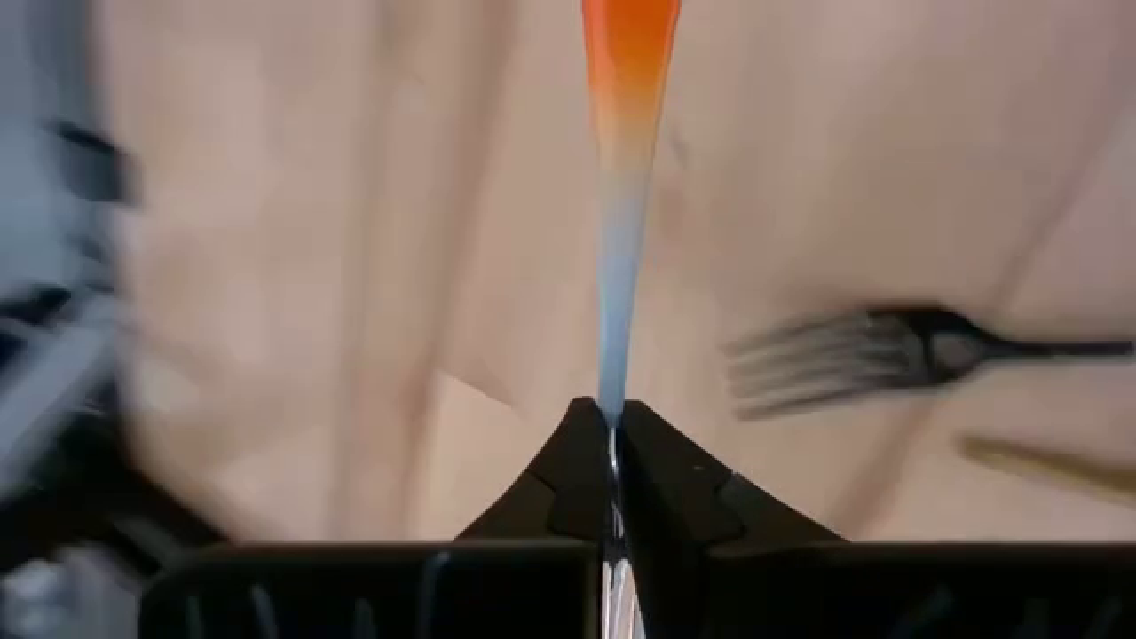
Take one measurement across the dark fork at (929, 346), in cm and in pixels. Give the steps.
True span ≈ 1.9 cm
Edge pixels: (923, 305), (936, 386)
Apparent span = √((936 − 923)² + (386 − 305)²) = 82 px
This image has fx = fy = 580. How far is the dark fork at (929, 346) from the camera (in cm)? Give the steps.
Distance = focal length × true span ÷ apparent span = 580 × 1.9 ÷ 82 = 13.4 cm
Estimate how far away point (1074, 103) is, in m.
0.108
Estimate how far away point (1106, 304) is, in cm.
11.4
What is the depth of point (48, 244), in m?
0.277
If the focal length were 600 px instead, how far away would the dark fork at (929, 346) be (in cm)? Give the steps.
Distance = focal length × true span ÷ apparent span = 600 × 1.9 ÷ 82 = 13.9 cm
